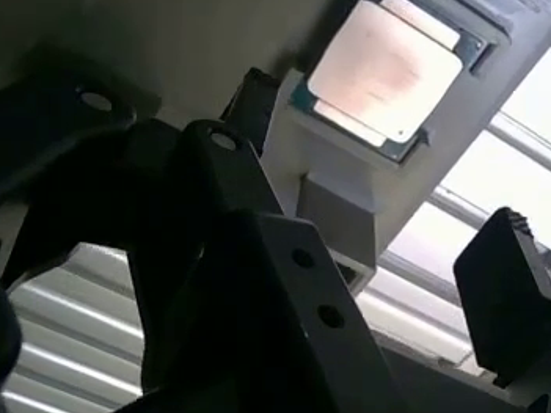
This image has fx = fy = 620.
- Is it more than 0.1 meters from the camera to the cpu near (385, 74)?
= yes
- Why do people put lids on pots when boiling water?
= A lid traps heat, so the water boils faster.
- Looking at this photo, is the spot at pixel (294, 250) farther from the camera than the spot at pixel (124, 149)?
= no
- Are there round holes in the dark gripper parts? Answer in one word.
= Yes
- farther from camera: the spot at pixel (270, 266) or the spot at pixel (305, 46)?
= spot at pixel (305, 46)
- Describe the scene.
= Dark gripper parts with round holes fill much of the foreground. Behind them, a square metallic chip-like piece sits in a pale holder. Bright ridged surfaces show at the right and lower left.
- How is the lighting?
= The lighting is uneven, with the gripper in deep shadow and the right side very bright.
